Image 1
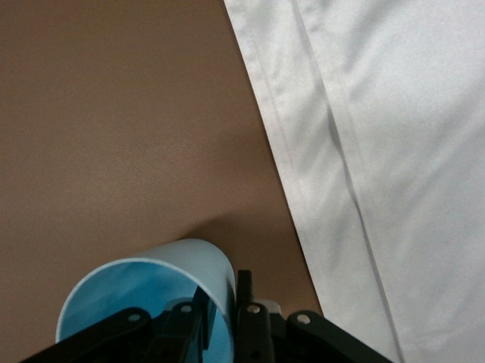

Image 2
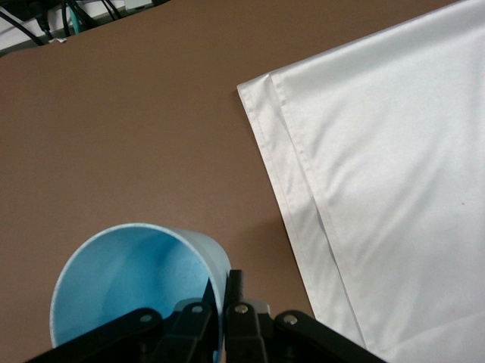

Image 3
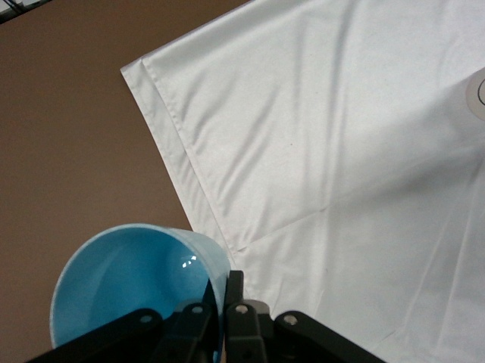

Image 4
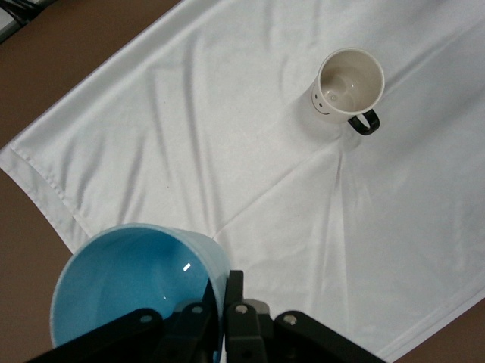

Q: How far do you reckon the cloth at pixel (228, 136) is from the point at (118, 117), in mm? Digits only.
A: 191
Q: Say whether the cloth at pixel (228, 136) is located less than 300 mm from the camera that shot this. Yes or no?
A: no
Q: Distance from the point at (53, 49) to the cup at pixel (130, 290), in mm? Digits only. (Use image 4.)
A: 514
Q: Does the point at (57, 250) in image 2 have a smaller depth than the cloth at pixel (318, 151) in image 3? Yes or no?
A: yes
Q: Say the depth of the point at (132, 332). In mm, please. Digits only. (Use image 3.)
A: 102
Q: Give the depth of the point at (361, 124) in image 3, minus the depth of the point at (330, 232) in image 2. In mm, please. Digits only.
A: 118
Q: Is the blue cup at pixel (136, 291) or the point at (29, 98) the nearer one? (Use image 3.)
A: blue cup at pixel (136, 291)
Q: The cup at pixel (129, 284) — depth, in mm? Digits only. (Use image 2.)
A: 170
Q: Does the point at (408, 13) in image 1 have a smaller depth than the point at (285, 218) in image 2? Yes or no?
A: yes
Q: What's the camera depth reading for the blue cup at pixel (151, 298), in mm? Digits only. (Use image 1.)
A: 190
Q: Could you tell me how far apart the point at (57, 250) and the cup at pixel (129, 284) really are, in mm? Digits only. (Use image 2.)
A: 269
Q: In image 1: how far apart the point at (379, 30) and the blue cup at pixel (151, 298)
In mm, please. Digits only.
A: 225
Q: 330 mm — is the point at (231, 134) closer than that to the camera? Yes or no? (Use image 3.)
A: no
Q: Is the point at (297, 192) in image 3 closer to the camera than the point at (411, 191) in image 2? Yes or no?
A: no
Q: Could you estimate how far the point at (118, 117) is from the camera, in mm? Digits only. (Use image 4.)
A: 499
